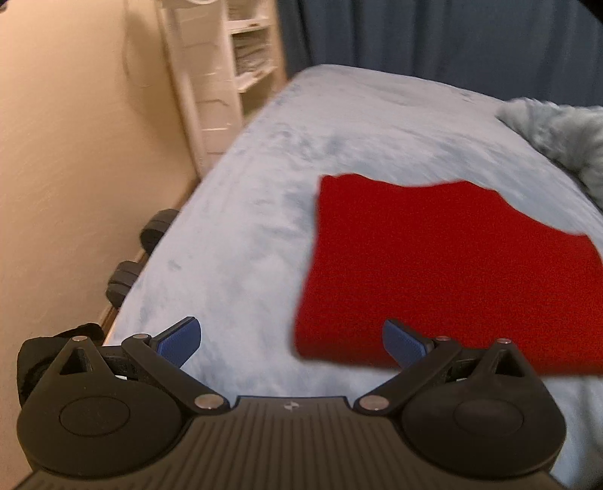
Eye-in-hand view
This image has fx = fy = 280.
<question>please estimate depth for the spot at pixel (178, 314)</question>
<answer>about 29.5cm</answer>
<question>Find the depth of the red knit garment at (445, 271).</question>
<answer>about 28.8cm</answer>
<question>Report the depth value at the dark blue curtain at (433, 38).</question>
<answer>about 87.4cm</answer>
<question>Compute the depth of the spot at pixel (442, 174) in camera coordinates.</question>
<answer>about 47.7cm</answer>
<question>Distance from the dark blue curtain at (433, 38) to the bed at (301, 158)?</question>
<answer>about 105.8cm</answer>
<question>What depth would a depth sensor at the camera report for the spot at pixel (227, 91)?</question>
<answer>about 86.8cm</answer>
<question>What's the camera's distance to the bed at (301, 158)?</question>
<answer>about 51.0cm</answer>
